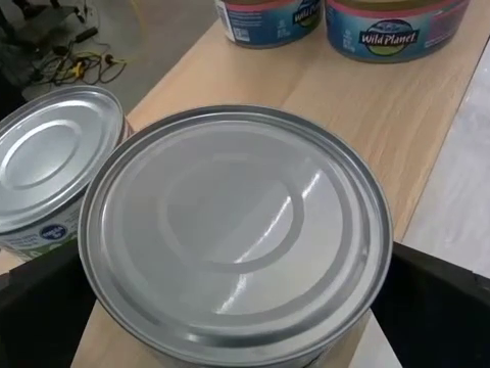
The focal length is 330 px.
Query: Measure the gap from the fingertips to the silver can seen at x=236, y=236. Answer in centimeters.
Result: 2.3
